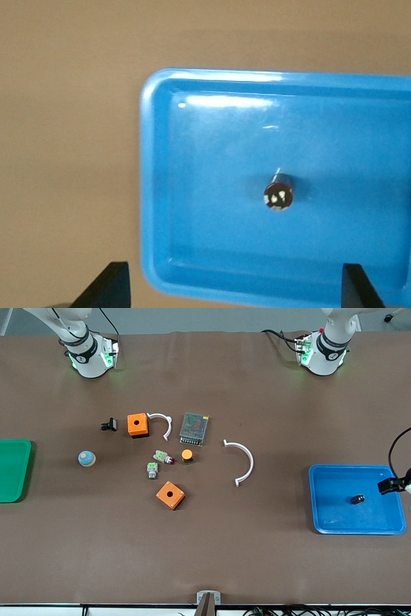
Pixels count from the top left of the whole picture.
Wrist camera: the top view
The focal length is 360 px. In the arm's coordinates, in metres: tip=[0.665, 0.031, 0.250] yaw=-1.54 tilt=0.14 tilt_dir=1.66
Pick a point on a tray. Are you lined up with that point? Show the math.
Tray: at (157, 199)
Going straight down, the gripper lands at: (276, 189)
Error right in the picture ≈ -0.143 m
Error up in the picture ≈ -0.022 m
Picture right, in the arm's axes = (cos(yaw), sin(yaw)) = (cos(-1.54), sin(-1.54)) = (0.031, -1.000)
Picture up, in the arm's axes = (-sin(yaw), cos(yaw)) = (1.000, 0.031)
Move = error right · picture right + error up · picture up = -0.143 · (0.031, -1.000) + (-0.022) · (1.000, 0.031) = (-0.026, 0.142) m
Target = tip + move = (0.665, 0.031) + (-0.026, 0.142) = (0.639, 0.173) m
Length of the move = √((-0.026)² + 0.142²) = 0.144 m
Lined up (within 0.02 m)? 0.144 ≥ 0.02, so no
